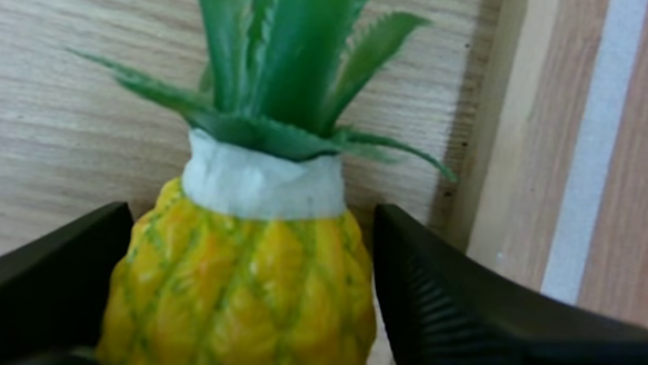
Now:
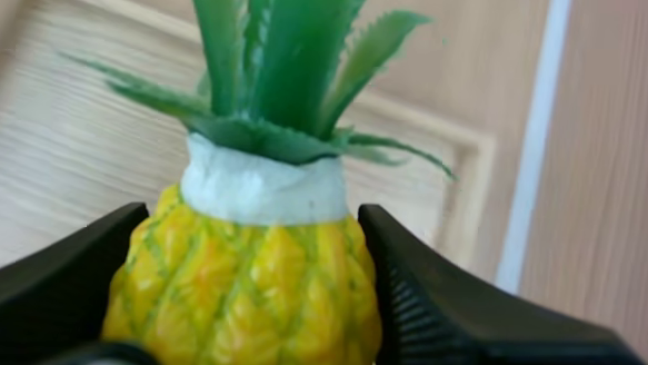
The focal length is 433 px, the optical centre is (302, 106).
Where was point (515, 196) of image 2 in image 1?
[593, 64]
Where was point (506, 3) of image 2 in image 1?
out of view
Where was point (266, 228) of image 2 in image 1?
moved
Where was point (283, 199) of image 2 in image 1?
moved
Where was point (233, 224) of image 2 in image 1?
moved
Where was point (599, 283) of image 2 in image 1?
out of view
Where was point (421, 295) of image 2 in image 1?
on the gripper
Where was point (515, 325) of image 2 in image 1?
on the gripper
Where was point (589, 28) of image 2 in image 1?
out of view
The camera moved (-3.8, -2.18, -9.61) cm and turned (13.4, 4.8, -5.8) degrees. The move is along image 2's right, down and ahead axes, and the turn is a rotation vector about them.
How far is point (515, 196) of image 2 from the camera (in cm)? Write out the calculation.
Match in image 1: (593, 64)
Lens distortion: small
Without the rotation = (593, 64) rotated by (-13.4, -4.8, 5.8) degrees = (544, 192)
Disparity in x = 544 − 515 = 29 px
Pixels from centre = 544 − 302 = 242 px
Depth = (focal length × move right − pixels from centre × move ahead) / disparity = (433 × (-3.8) − 242 × (-9.61)) / 29 = (-1645.4 − (-2325.62)) / 29 = 680.22 / 29 = 23.5 cm
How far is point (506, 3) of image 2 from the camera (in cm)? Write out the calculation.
Match in image 1: out of view, so can't triangulate
Estimated depth ≈ 25.6 cm
